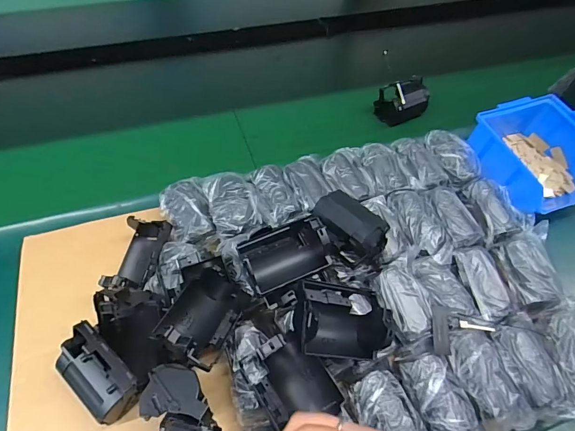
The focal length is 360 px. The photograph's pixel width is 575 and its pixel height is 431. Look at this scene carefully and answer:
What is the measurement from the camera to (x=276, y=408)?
270 millimetres

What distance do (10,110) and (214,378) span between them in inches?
22.19

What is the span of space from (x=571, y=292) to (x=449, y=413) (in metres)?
0.238

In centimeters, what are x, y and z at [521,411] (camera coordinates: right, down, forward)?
(18.3, 15.3, 28.5)

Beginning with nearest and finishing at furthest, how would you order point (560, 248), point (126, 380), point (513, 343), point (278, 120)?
point (126, 380), point (513, 343), point (560, 248), point (278, 120)

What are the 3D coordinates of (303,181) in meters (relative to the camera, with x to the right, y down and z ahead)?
(0.017, -0.036, 0.386)

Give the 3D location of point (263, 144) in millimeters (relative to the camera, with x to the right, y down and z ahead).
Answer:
(-35, -106, 545)

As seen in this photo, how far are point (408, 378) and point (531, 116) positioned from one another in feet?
1.277

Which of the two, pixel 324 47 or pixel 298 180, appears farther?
pixel 324 47

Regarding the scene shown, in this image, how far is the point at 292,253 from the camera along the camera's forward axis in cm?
31.9

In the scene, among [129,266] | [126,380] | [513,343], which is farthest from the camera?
[129,266]

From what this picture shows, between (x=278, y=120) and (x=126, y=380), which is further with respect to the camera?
(x=278, y=120)

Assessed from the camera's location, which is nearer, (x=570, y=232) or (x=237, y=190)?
(x=237, y=190)

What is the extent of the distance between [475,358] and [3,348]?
40.3 cm

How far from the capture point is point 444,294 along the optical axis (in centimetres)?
32.5

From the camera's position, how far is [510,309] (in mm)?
327

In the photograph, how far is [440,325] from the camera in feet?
1.026

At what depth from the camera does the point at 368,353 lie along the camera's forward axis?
0.927ft

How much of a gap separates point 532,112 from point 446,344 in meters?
0.347

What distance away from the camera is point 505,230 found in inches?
14.58

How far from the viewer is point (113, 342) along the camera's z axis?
30.1cm

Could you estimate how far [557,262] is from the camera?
1.348ft

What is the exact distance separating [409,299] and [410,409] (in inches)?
3.46
